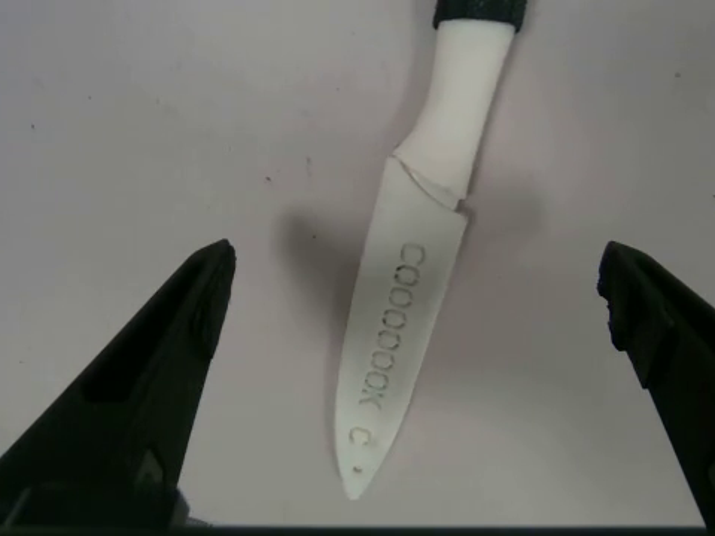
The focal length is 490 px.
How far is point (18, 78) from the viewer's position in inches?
5.78

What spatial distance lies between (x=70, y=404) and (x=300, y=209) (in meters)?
0.09

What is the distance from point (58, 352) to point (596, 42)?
0.19 m

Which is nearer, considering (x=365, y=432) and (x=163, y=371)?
(x=163, y=371)

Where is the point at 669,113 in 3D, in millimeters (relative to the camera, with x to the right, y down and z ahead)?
(85, -42, 126)

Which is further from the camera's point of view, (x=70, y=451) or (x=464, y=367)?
(x=464, y=367)

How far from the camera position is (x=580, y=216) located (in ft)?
0.44

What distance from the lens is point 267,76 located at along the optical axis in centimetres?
13.8

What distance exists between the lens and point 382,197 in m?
0.14

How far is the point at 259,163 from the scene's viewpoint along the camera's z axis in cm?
14.4

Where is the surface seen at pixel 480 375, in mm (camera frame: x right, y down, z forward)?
(39, 34, 152)

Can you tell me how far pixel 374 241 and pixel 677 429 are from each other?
0.276 ft

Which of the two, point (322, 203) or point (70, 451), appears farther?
point (322, 203)

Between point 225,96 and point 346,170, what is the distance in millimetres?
40

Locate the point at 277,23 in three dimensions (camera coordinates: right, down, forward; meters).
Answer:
(-0.022, -0.068, 0.135)

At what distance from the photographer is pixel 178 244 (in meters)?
0.15

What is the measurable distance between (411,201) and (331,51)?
47 millimetres

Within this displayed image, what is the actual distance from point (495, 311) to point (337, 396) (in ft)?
0.18

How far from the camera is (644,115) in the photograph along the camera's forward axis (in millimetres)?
126

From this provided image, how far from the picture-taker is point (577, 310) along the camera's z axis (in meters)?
0.14

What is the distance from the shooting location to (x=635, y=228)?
13.4 centimetres
